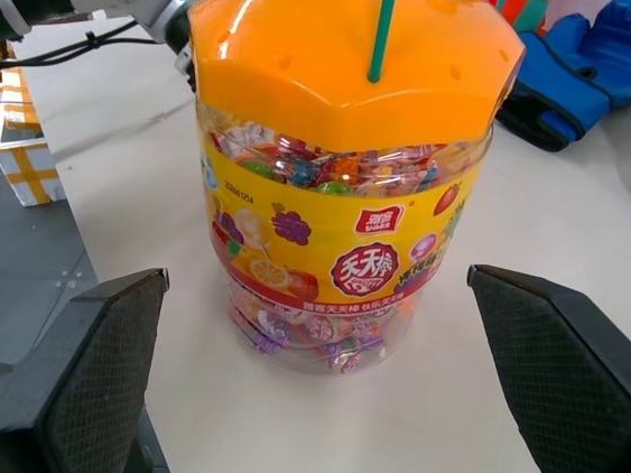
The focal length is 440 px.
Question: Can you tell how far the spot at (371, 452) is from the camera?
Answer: 258 millimeters

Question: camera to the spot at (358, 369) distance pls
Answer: 288 millimeters

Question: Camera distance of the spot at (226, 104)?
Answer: 166 millimeters

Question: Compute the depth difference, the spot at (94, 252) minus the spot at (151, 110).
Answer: -160 millimeters

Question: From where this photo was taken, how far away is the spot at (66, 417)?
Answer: 57 millimeters

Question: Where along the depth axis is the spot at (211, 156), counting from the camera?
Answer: 191 millimeters

